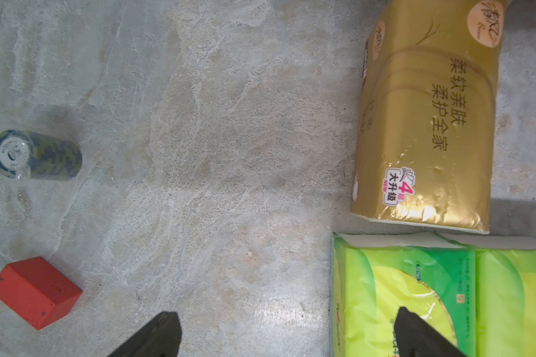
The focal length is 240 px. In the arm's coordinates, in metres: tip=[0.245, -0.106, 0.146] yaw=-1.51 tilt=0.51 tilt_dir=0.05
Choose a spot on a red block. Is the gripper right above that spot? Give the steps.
Red block: pixel (36, 291)
Where the gripper would land: (289, 244)
Offset right in the picture ~ -0.223 m
Offset up in the picture ~ -0.033 m
Picture right, in the arm's axes = (cos(yaw), sin(yaw)) = (cos(-1.51), sin(-1.51)) = (0.061, -0.998)
Picture up, in the arm's axes = (-sin(yaw), cos(yaw)) = (0.998, 0.061)
Move = offset right * picture right + offset up * picture up = -0.223 * (0.061, -0.998) + (-0.033) * (0.998, 0.061) = (-0.047, 0.221) m
New position = tip + move = (0.245, -0.106) + (-0.047, 0.221) = (0.198, 0.115) m
Distance to move = sqrt((-0.047)**2 + 0.221**2) = 0.226 m
Lined up (within 0.02 m)? 0.226 >= 0.02, so no
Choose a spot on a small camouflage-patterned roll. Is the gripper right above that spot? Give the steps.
Small camouflage-patterned roll: pixel (29, 155)
Where the gripper would land: (289, 244)
Offset right in the picture ~ -0.213 m
Offset up in the picture ~ 0.077 m
Picture right, in the arm's axes = (cos(yaw), sin(yaw)) = (cos(-1.51), sin(-1.51)) = (0.061, -0.998)
Picture up, in the arm's axes = (-sin(yaw), cos(yaw)) = (0.998, 0.061)
Move = offset right * picture right + offset up * picture up = -0.213 * (0.061, -0.998) + 0.077 * (0.998, 0.061) = (0.064, 0.217) m
New position = tip + move = (0.245, -0.106) + (0.064, 0.217) = (0.309, 0.111) m
Distance to move = sqrt(0.064**2 + 0.217**2) = 0.226 m
Lined up (within 0.02 m)? 0.226 >= 0.02, so no
